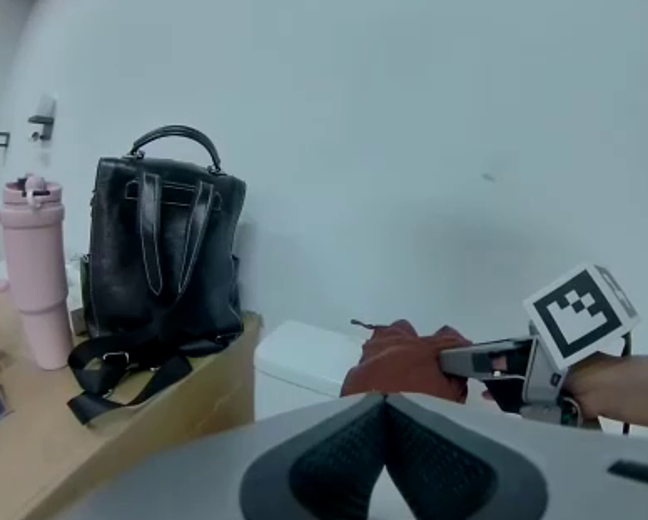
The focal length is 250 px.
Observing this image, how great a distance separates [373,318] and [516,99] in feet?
1.749

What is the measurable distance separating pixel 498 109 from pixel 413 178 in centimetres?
22.2

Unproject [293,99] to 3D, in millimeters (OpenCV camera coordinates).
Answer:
(-76, -333, 491)

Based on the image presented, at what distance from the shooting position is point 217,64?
538mm

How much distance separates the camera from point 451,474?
0.056 m

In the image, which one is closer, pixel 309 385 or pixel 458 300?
pixel 309 385

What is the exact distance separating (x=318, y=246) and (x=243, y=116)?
1.114ft

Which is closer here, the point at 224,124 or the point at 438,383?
the point at 438,383

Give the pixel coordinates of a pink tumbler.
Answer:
[34,275]

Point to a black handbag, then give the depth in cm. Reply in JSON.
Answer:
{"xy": [159, 251], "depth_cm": 33.8}

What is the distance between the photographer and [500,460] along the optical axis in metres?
0.044

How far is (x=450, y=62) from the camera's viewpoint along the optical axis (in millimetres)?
385

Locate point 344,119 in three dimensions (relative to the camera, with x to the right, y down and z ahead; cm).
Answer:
(3.2, -27.5, 46.4)

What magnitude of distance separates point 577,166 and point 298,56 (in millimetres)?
628

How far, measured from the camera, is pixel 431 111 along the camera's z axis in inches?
16.16

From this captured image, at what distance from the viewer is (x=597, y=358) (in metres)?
0.117

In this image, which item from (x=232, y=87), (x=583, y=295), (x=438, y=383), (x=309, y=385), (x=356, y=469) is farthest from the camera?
(x=232, y=87)

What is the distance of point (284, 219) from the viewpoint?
528mm

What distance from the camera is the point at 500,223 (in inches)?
15.56

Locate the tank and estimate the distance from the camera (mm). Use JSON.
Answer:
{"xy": [294, 361], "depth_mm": 325}
